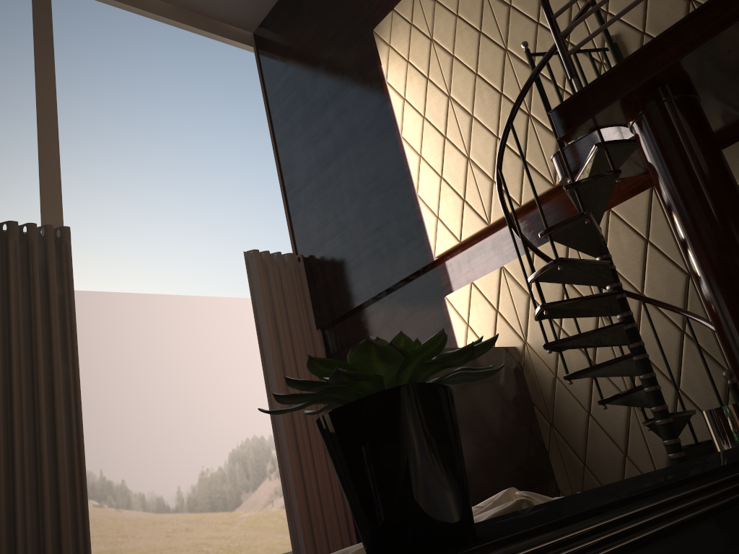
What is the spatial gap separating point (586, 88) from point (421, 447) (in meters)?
2.91

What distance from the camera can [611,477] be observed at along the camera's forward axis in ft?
13.0

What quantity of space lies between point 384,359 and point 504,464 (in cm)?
370

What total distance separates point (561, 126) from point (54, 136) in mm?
4435

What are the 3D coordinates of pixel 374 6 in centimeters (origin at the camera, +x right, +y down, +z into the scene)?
(5, -256, 606)

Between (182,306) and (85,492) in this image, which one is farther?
(182,306)

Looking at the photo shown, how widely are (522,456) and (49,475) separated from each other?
10.7 ft

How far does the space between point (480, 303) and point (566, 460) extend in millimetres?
1274

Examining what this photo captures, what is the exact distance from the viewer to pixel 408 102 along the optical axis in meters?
5.59

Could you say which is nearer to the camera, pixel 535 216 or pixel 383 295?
pixel 535 216

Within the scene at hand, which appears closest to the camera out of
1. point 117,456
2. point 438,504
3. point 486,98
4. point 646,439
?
point 438,504

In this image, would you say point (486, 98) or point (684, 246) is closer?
point (684, 246)

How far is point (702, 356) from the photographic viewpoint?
347 cm

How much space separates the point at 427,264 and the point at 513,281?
0.91m

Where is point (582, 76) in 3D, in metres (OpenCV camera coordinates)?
(1.32, -1.24, 3.97)

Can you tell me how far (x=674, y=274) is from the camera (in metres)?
3.76

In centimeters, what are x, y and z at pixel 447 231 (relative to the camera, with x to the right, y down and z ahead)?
(62, -37, 514)

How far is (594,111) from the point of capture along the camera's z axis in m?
3.06

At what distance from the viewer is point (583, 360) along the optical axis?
417cm

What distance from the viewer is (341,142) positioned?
632 centimetres

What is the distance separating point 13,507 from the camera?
425 cm

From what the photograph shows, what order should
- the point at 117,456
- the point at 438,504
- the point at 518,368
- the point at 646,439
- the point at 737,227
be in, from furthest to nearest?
1. the point at 117,456
2. the point at 518,368
3. the point at 646,439
4. the point at 737,227
5. the point at 438,504

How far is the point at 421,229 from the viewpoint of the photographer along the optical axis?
541 cm
